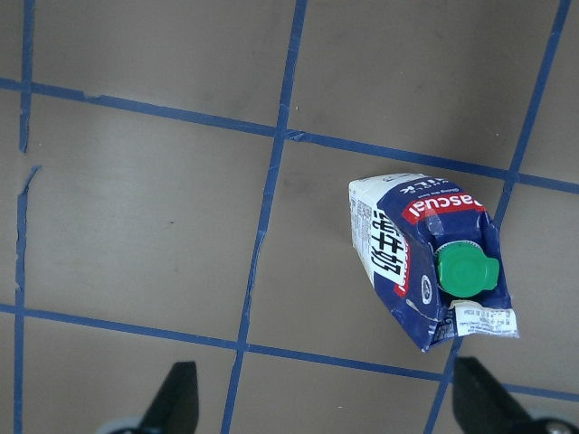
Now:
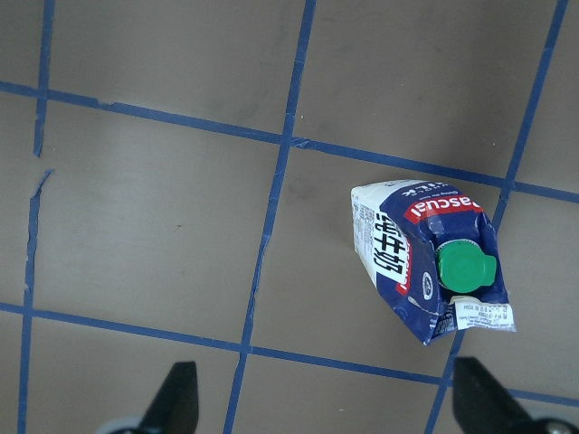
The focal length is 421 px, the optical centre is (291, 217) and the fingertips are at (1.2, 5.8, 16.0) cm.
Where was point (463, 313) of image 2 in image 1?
[464, 318]
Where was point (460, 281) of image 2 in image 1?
[461, 285]
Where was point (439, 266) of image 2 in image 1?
[439, 269]
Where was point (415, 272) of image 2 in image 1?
[414, 274]
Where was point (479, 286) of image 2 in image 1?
[481, 290]
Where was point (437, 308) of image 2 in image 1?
[436, 314]
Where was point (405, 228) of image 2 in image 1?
[403, 228]
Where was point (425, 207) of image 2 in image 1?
[424, 206]
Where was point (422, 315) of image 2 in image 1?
[420, 320]
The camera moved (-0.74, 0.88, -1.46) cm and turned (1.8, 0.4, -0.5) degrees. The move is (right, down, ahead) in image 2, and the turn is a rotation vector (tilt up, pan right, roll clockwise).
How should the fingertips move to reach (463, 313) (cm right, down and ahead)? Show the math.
Same point in image 1: (464, 318)
Lens distortion: small
With the camera's turn undone = (464, 318) rotated by (-1.8, -0.4, 0.5) degrees = (461, 333)
Shift in y = 333 - 313 = 20 px
Pixels from centre = 333 - 217 = 116 px
Depth = (focal length * move down - pixels from centre * move ahead) / shift = (421 * 0.88 - 116 * (-1.46)) / 20 = (370.48 - (-169.36)) / 20 = 539.84 / 20 = 27.0 cm
Right of the camera = (x - centre x) * depth / focal length = (463 - 291) * 27.0 / 421 = 11.0 cm
Down from the camera = (y - centre y) * depth / focal length = (313 - 217) * 27.0 / 421 = 6.2 cm
Offset = (right, down, depth) - fingertips = (11.0, 6.2, 27.0) - (1.2, 5.8, 16.0) = (9.8, 0.4, 11.0) cm
Between the fingers? no
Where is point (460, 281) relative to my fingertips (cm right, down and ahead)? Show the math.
Same point in image 1: (461, 285)
Lens distortion: small
With the camera's turn undone = (461, 285) rotated by (-1.8, -0.4, 0.5) degrees = (458, 300)
Shift in y = 300 - 281 = 19 px
Pixels from centre = 300 - 217 = 83 px
Depth = (focal length * move down - pixels from centre * move ahead) / shift = (421 * 0.88 - 83 * (-1.46)) / 19 = (370.48 - (-121.18)) / 19 = 491.66 / 19 = 25.9 cm
Right of the camera = (x - centre x) * depth / focal length = (460 - 291) * 25.9 / 421 = 10.4 cm
Down from the camera = (y - centre y) * depth / focal length = (281 - 217) * 25.9 / 421 = 3.9 cm
Offset = (right, down, depth) - fingertips = (10.4, 3.9, 25.9) - (1.2, 5.8, 16.0) = (9.2, -1.9, 9.9) cm
Between the fingers? no
